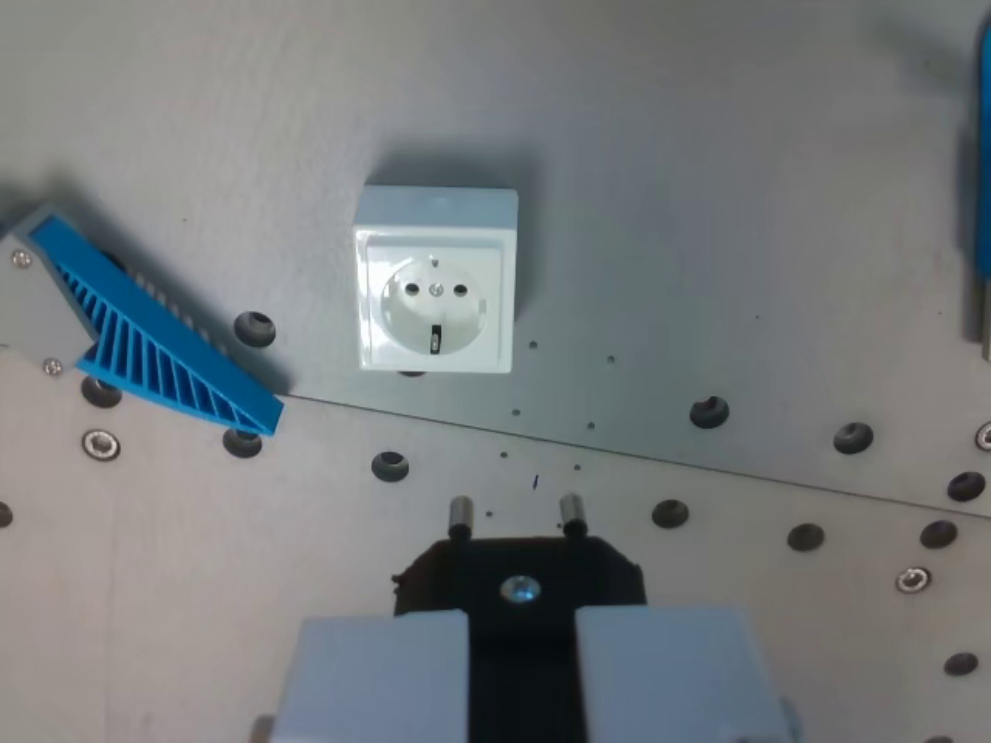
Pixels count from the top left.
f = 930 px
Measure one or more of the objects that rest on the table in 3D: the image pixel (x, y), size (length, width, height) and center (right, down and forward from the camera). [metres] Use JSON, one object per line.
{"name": "white power socket", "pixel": [437, 267], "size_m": [0.060, 0.058, 0.048], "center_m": [-0.022, -0.038, 0.365]}

